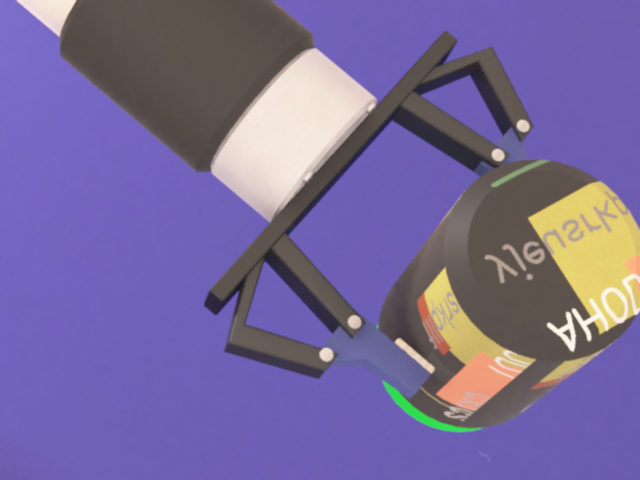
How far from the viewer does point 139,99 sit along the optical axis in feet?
1.94

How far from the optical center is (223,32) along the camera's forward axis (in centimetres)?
58.2

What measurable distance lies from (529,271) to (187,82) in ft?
0.43

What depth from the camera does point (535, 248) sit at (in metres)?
0.55

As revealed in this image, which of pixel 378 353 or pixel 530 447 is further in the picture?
pixel 530 447

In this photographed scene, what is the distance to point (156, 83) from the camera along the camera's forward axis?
58.5 cm

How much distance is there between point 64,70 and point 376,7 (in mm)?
178

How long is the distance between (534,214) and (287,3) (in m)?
0.46

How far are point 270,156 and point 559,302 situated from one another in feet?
0.36

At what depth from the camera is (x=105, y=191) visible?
972 millimetres

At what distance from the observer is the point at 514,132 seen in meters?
0.62

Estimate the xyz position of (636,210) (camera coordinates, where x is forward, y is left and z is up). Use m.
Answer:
(0.970, -0.175, 0.016)

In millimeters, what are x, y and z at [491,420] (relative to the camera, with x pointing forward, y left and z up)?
(620, -60, -64)

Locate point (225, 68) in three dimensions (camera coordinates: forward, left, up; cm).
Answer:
(57.9, 3.1, 5.7)

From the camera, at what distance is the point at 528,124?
617 mm

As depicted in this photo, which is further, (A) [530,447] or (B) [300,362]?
(A) [530,447]

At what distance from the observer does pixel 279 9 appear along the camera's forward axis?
600 millimetres

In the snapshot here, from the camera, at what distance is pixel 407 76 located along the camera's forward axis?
0.61 metres

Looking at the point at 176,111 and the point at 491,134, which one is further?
the point at 491,134

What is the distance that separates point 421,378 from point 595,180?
0.09m

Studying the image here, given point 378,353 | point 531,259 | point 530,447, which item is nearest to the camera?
point 531,259

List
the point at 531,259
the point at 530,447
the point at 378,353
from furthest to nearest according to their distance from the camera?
the point at 530,447 → the point at 378,353 → the point at 531,259

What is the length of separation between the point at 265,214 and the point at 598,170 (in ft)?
1.35
